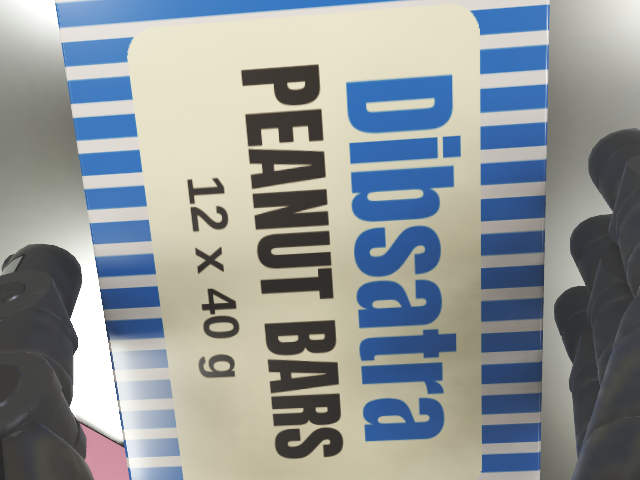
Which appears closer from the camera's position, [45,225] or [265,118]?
[265,118]

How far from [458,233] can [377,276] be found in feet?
0.07

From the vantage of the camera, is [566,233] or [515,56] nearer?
[515,56]

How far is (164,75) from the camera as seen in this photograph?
0.11 m

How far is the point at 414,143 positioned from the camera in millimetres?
114

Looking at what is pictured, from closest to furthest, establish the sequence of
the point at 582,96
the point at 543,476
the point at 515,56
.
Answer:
the point at 515,56, the point at 582,96, the point at 543,476

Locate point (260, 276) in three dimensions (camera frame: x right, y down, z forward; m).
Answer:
(-0.015, 0.009, 0.121)

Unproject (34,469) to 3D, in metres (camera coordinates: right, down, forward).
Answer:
(-0.042, 0.034, 0.072)

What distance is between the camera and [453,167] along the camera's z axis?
0.11 m

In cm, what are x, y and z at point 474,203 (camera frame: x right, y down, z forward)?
(3.6, -0.9, 11.6)

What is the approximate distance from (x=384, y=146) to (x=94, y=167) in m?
0.07

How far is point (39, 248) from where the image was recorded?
0.13 m

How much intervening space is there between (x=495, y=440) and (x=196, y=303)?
0.08 m

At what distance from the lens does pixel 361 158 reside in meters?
0.12

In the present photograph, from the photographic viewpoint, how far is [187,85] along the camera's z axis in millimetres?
113

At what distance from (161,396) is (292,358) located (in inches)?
1.42

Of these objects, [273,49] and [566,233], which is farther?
[566,233]

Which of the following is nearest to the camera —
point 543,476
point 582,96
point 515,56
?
point 515,56

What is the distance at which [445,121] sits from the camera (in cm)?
11.2

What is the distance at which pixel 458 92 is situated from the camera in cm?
11.1

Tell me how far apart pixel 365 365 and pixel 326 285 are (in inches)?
0.91

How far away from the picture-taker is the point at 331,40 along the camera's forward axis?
0.361ft

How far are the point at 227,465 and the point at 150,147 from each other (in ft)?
0.28
